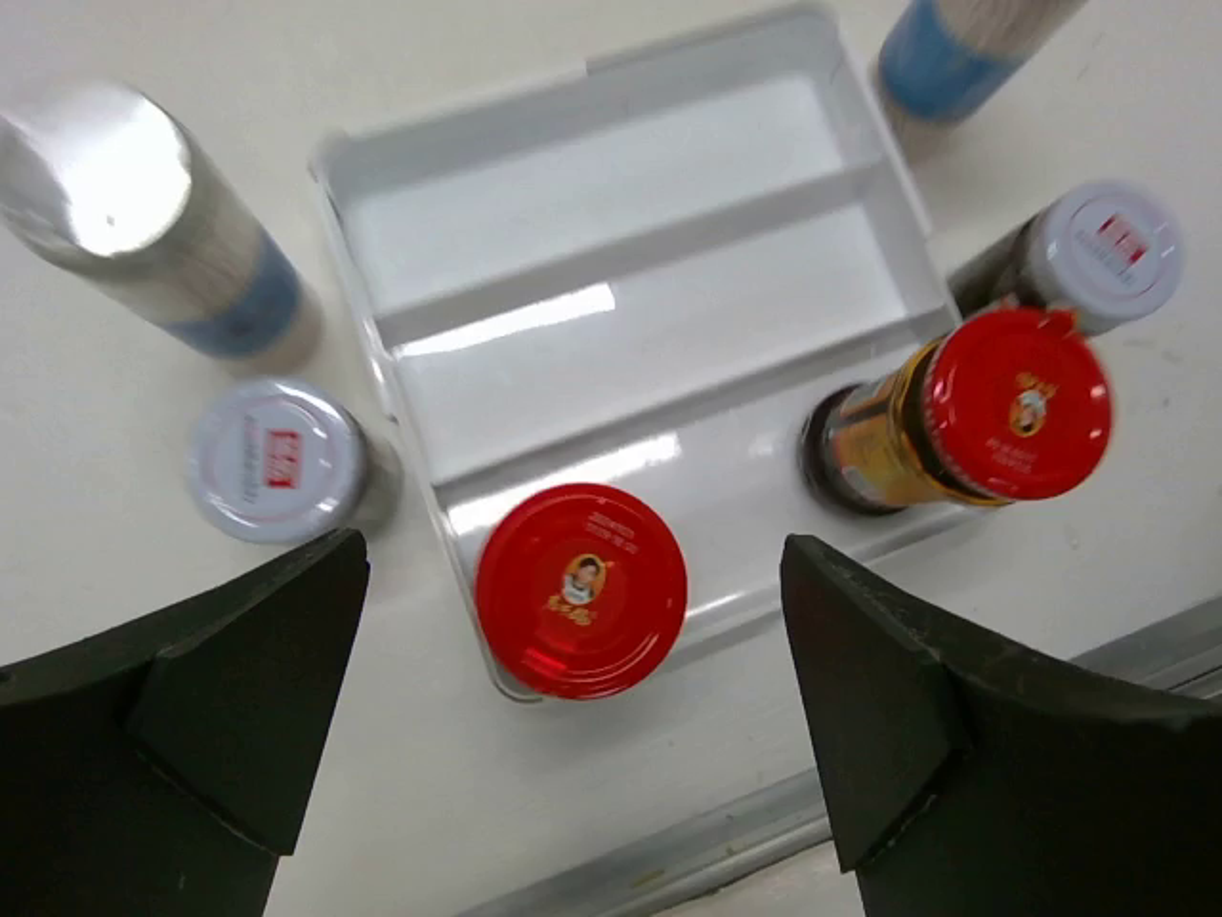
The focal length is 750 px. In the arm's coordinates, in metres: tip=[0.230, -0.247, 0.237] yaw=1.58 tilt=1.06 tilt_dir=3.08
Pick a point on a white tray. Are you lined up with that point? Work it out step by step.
White tray: at (613, 272)
Where the gripper would land if it went straight down: (546, 566)
Error right in the image ≈ 0.038 m
Error up in the image ≈ 0.155 m
Image right, in the arm's axes = (cos(yaw), sin(yaw)) = (cos(1.58), sin(1.58)) = (-0.009, 1.000)
Image up, in the arm's axes = (-sin(yaw), cos(yaw)) = (-1.000, -0.009)
Move = error right × image right + error up × image up = 0.038 × (-0.009, 1.000) + 0.155 × (-1.000, -0.009) = (-0.155, 0.037) m
New position = tip + move = (0.230, -0.247) + (-0.155, 0.037) = (0.075, -0.210) m
Length of the move = √((-0.155)² + 0.037²) = 0.159 m
Lined up (within 0.02 m)? 0.159 ≥ 0.02, so no
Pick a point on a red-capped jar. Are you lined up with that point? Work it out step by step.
Red-capped jar: at (995, 419)
Where the gripper would land if it went straight down: (546, 566)
Error right in the image ≈ 0.146 m
Error up in the image ≈ 0.050 m
Image right, in the arm's axes = (cos(yaw), sin(yaw)) = (cos(1.58), sin(1.58)) = (-0.009, 1.000)
Image up, in the arm's axes = (-sin(yaw), cos(yaw)) = (-1.000, -0.009)
Move = error right × image right + error up × image up = 0.146 × (-0.009, 1.000) + 0.050 × (-1.000, -0.009) = (-0.051, 0.146) m
New position = tip + move = (0.230, -0.247) + (-0.051, 0.146) = (0.179, -0.101) m
Length of the move = √((-0.051)² + 0.146²) = 0.155 m
Lined up (within 0.02 m)? 0.155 ≥ 0.02, so no
